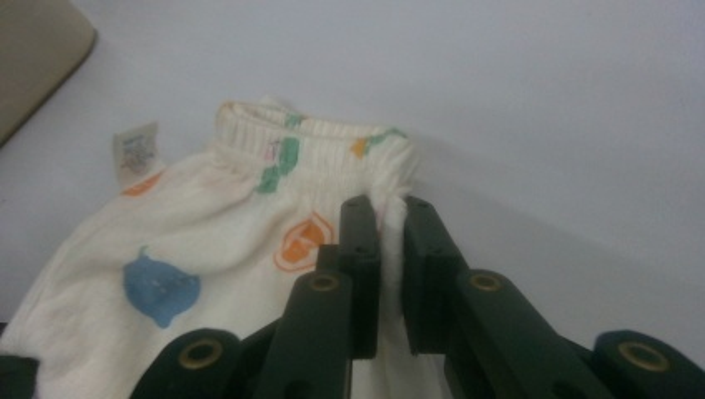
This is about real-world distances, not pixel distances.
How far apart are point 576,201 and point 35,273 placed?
246 mm

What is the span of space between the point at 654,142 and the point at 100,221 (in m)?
0.207

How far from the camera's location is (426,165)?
0.476ft

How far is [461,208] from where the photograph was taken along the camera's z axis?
13.4 centimetres

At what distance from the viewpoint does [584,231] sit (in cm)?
11.9

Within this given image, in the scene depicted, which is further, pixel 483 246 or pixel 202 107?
pixel 202 107

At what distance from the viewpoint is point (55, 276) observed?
0.127 metres

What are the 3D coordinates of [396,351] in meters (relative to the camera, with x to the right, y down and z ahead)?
(0.011, 0.037, 0.087)

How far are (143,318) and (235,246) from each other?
3.8cm

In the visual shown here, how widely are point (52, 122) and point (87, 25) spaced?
0.251 ft

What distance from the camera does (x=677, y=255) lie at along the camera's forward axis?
0.357 feet

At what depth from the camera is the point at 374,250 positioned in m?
0.078

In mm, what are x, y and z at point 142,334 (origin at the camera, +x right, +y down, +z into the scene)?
(-68, 44, 117)

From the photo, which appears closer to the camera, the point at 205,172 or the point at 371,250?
the point at 371,250

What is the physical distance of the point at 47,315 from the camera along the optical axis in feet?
0.384

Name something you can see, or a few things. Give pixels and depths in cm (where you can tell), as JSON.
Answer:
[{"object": "patterned garment", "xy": [207, 250], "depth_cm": 12.5}, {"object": "small label", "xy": [135, 152]}, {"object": "beige tub", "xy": [32, 57], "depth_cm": 22.9}]

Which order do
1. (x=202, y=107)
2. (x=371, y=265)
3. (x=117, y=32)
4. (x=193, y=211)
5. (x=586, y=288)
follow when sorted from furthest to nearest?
1. (x=117, y=32)
2. (x=202, y=107)
3. (x=193, y=211)
4. (x=586, y=288)
5. (x=371, y=265)

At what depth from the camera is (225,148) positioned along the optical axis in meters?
0.142
